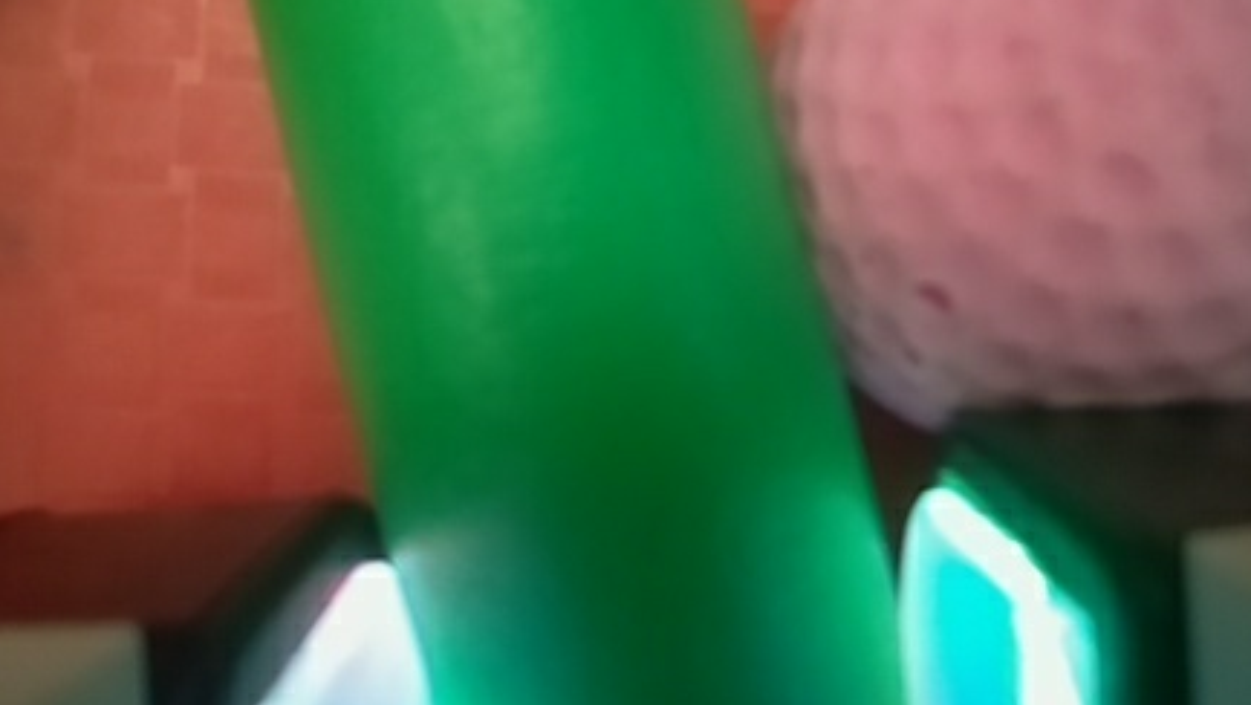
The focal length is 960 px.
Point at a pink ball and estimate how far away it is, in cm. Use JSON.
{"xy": [1105, 91], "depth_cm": 4.7}
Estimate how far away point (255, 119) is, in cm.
7.2
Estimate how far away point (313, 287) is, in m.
0.072
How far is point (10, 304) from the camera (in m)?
0.068
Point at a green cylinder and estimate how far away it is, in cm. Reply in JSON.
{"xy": [590, 368], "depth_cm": 4.6}
